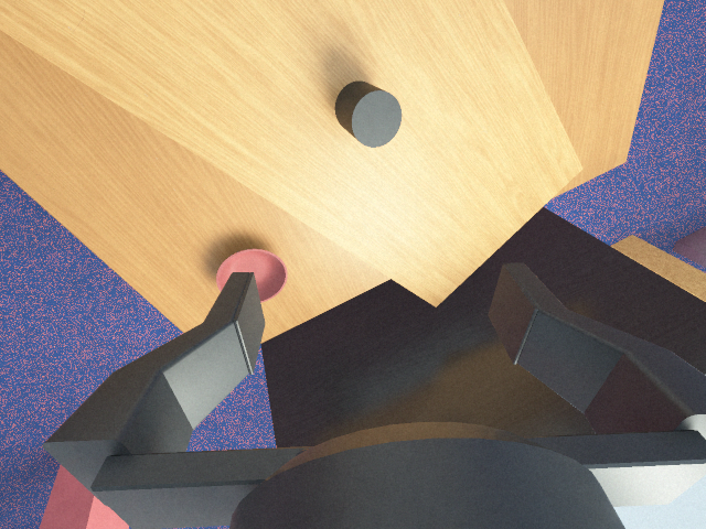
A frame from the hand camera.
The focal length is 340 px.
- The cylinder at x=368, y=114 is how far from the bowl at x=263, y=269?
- Close to 26.4 cm.
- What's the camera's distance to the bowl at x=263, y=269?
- Close to 49.8 cm.
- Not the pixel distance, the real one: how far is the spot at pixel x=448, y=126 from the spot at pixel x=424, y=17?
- They're about 13.3 cm apart.
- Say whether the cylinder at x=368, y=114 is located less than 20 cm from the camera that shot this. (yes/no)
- no
